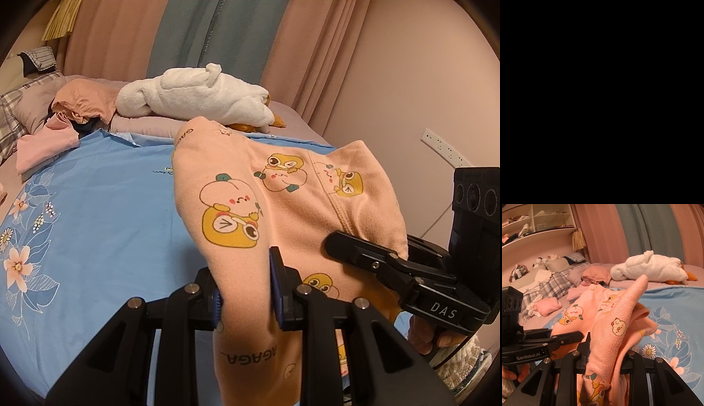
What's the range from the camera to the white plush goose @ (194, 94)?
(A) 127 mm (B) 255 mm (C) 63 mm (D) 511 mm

D

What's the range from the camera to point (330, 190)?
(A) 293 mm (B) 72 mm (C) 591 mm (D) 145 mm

D

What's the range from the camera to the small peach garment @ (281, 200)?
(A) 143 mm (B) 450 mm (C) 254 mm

A

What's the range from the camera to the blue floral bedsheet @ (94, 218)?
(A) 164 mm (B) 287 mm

B

